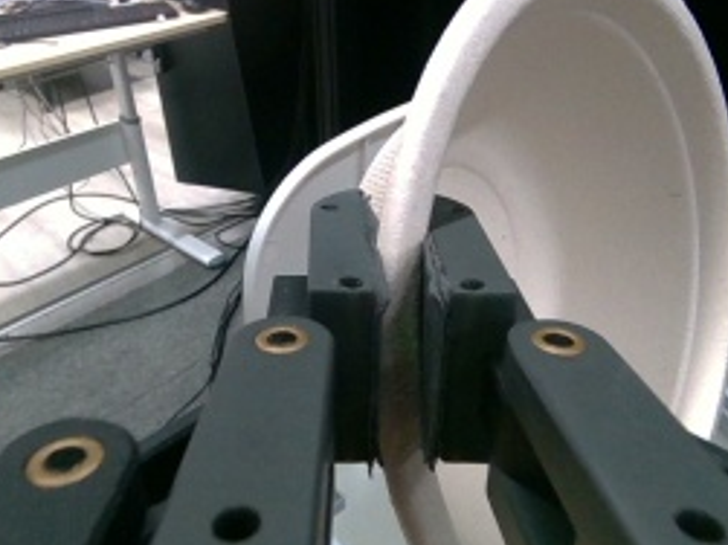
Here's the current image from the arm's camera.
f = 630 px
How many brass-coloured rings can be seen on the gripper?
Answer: Three
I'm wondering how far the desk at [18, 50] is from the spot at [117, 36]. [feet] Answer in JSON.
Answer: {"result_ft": 0.7}
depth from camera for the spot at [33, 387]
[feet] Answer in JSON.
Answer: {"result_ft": 5.0}
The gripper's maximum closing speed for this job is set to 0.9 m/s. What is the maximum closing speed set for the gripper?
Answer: The maximum closing speed is set to 0.9 m/s.
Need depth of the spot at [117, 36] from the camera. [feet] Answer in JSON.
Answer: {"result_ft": 4.7}
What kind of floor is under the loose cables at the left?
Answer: Grey carpet and a lighter floor
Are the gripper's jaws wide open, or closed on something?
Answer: Closed on a white rim
